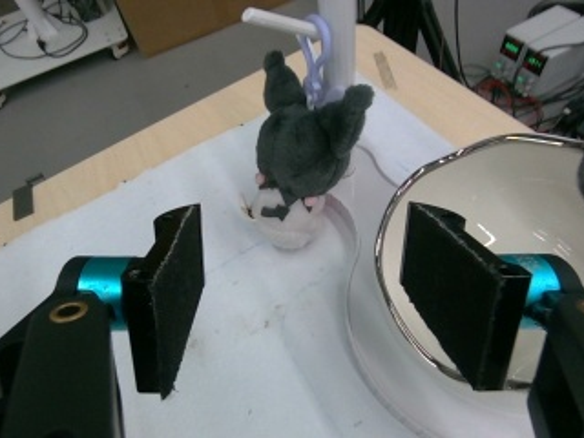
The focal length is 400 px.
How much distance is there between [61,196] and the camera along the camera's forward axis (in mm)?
397

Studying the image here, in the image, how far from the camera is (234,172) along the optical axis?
0.36 meters

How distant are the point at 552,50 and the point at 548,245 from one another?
1.17 meters

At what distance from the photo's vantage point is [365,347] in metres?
0.24

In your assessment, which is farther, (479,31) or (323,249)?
(479,31)

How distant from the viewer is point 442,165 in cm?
22.7

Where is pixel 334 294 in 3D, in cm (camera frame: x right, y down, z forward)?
(2.9, 5.3, 28.0)

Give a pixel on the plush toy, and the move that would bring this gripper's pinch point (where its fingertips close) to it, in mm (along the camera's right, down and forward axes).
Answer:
(298, 137), offset (3, -58, 130)

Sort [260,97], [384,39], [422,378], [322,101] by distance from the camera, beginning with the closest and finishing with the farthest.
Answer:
[422,378] → [322,101] → [260,97] → [384,39]

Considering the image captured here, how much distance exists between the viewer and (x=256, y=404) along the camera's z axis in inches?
9.67

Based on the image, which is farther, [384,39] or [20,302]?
[384,39]

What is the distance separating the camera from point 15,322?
0.982 ft

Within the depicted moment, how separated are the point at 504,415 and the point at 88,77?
1.86 m

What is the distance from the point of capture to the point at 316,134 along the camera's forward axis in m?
0.24

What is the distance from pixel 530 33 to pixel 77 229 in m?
1.32

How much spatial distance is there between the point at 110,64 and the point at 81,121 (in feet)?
1.15

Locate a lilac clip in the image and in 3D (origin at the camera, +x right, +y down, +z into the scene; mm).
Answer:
(316, 57), at (15, -98, 242)

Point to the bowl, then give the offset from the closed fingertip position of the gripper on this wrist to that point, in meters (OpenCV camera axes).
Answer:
(506, 227), offset (0.126, -0.004, 0.130)

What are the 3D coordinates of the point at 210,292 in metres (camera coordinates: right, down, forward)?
(-0.061, 0.055, 0.293)

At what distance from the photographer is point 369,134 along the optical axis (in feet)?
1.20
